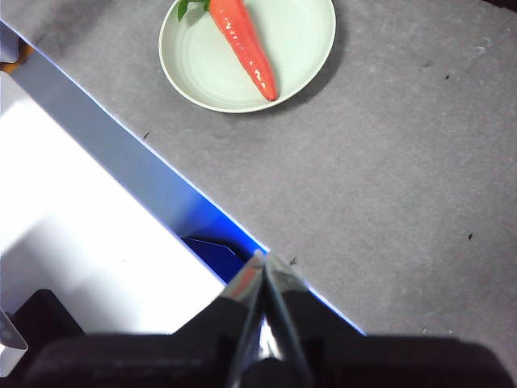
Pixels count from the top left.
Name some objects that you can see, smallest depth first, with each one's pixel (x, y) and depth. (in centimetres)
- red chili pepper: [232, 18]; 39.6 cm
- light green plate: [296, 36]; 42.0 cm

